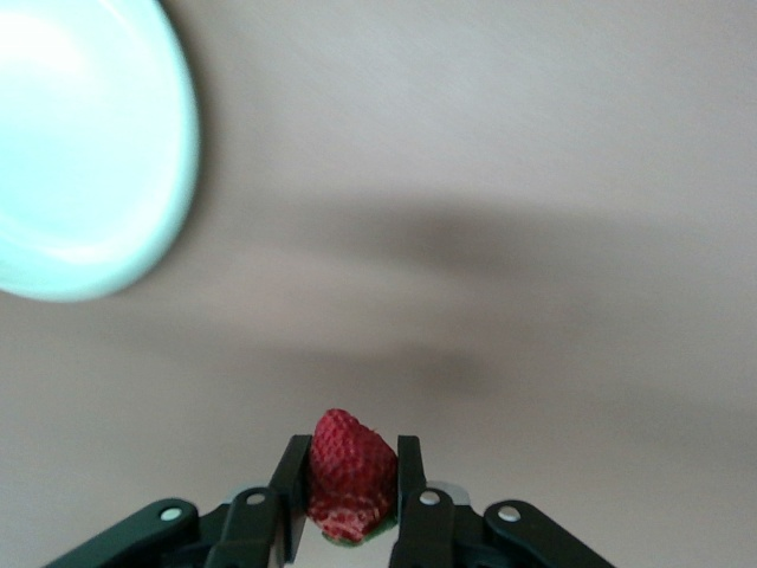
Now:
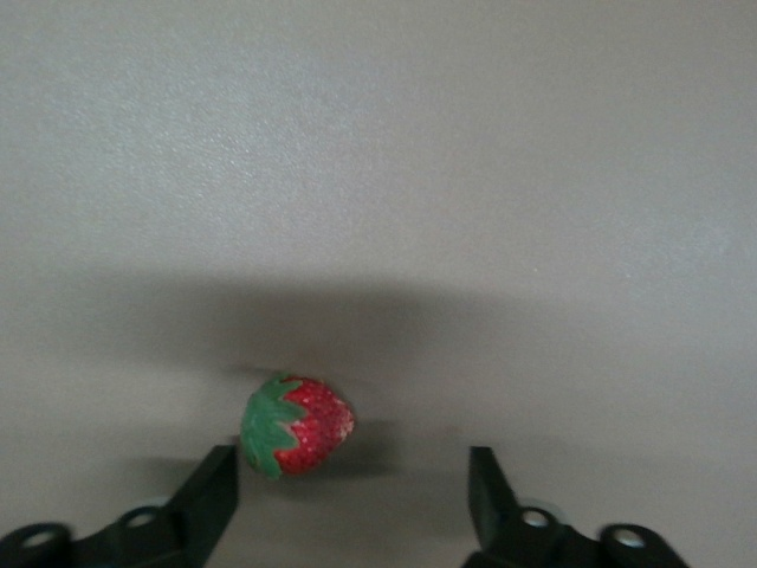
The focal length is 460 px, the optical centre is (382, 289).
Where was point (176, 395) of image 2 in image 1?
[670, 308]
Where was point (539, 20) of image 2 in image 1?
out of view
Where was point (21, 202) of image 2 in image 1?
[598, 188]
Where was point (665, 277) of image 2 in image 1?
out of view
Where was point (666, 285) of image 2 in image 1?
out of view
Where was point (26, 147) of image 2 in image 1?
[606, 154]
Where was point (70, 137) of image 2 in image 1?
[633, 146]
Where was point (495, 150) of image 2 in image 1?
out of view
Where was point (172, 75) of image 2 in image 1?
[708, 97]
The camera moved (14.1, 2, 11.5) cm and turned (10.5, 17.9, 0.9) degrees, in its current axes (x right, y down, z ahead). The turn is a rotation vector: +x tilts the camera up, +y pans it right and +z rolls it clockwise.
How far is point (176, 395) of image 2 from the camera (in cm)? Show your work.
Same point in image 1: (670, 308)
Lens distortion: small
With the camera's turn undone = (670, 308) rotated by (-10.5, -17.9, -0.9) degrees = (502, 384)
Shift in x = 502 - 176 = 326 px
Pixels from centre = 502 - 382 = 120 px
Depth = (focal length · move right - pixels from centre · move ahead) / shift = (460 · 14.1 - 120 · 11.5) / 326 = (6486 - 1380) / 326 = 5106 / 326 = 15.7 cm
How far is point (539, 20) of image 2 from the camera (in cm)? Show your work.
Same point in image 1: out of view, so can't triangulate
Depth by eye ≈ 16.0 cm
